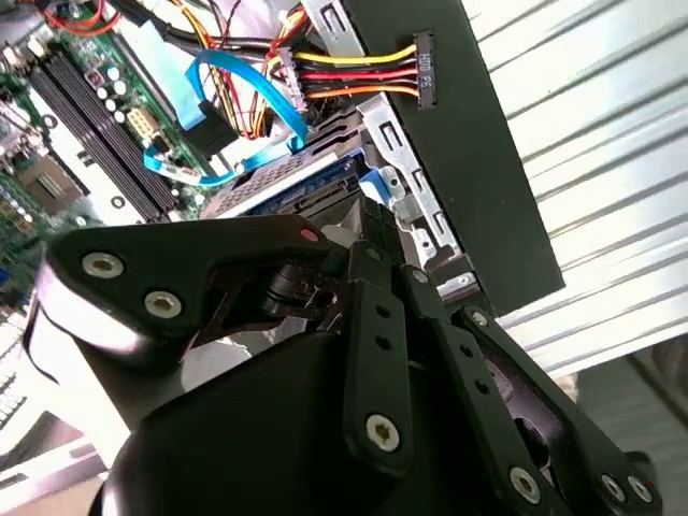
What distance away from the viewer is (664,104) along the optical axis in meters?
0.325

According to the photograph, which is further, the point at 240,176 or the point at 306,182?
the point at 240,176

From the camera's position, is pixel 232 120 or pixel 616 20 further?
pixel 616 20

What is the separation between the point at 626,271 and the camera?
39.6 cm

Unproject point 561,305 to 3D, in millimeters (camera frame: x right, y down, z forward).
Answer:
(217, 50, 419)

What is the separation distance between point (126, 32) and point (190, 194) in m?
0.121

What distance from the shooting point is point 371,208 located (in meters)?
0.161

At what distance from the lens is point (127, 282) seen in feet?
0.233

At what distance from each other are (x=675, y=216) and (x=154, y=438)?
0.451 m

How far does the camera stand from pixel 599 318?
0.421 m

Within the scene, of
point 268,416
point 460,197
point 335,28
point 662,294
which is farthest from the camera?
point 662,294

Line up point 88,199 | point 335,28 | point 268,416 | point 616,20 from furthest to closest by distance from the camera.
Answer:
1. point 88,199
2. point 616,20
3. point 335,28
4. point 268,416

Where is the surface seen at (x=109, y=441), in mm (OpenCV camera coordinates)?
(-37, 30, 67)

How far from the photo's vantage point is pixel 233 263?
92 millimetres

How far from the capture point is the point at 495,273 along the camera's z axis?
19.7cm

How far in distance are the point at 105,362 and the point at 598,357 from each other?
489 mm

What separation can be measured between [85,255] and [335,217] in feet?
0.467

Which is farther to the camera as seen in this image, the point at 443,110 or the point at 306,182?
the point at 306,182

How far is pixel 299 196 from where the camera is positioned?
205 millimetres

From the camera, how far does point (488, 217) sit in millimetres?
184

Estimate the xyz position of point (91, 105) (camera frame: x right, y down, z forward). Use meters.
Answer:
(-0.182, -0.109, 0.307)

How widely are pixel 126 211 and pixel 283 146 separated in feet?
0.573

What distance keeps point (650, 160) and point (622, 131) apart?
3.8 cm
